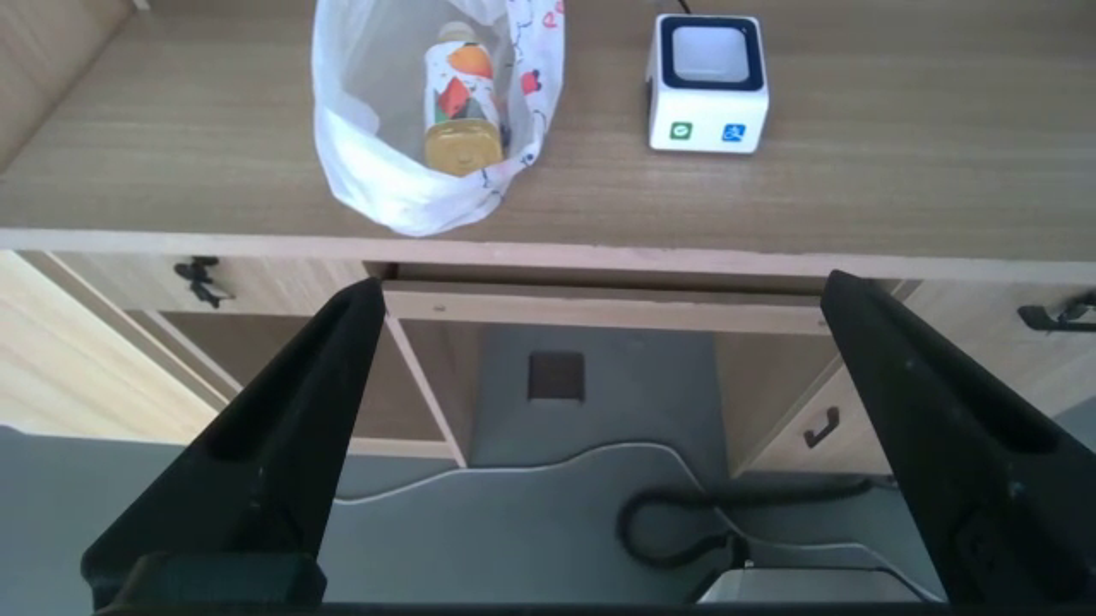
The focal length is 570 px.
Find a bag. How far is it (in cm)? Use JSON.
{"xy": [374, 35], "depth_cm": 51.4}
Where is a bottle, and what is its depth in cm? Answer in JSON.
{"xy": [463, 112], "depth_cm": 44.8}
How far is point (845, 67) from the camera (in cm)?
58.1
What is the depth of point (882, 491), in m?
1.063
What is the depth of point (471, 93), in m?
0.460
